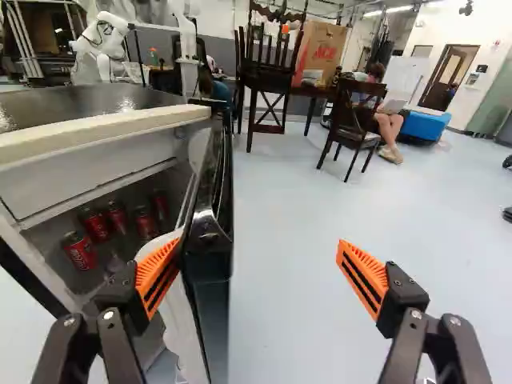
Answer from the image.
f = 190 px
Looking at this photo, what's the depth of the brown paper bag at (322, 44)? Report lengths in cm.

212.7 cm.

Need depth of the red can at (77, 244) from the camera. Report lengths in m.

I'd say 0.461 m.

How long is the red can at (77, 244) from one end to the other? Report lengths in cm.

around 10.9 cm

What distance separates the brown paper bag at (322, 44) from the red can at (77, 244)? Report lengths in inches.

About 108.1 in apart.

